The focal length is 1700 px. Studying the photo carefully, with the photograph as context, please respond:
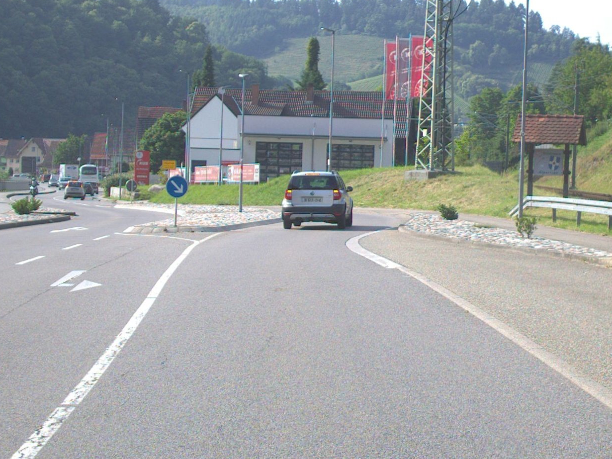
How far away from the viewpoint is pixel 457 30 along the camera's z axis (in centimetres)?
7678

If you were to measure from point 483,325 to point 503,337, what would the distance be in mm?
1181

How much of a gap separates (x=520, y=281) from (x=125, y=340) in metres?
8.60

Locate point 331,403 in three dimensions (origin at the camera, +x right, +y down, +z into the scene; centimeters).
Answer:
(17, 113, 1116)

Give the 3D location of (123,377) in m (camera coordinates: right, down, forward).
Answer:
(-1.34, 1.08, 12.58)

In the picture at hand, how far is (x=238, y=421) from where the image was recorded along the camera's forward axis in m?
10.3

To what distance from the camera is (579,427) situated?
33.7 ft

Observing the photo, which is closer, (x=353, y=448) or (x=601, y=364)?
(x=353, y=448)

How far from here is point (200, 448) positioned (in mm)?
9413

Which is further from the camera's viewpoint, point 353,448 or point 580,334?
point 580,334

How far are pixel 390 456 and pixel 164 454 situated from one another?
3.97 feet

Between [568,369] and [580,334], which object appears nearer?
[568,369]

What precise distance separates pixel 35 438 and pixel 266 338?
5625 mm

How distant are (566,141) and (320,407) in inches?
1860

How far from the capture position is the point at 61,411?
10.8m

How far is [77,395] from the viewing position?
37.6 feet

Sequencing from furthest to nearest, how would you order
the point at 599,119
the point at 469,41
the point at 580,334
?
1. the point at 469,41
2. the point at 599,119
3. the point at 580,334

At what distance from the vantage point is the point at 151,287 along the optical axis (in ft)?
70.2

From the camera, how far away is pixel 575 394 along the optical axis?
11.6 meters

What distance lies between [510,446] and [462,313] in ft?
27.0

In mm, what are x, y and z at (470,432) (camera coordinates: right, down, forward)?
(970, 1191, 10033)

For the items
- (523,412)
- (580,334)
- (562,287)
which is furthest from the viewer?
(562,287)

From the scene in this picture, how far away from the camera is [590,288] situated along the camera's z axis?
70.2 ft
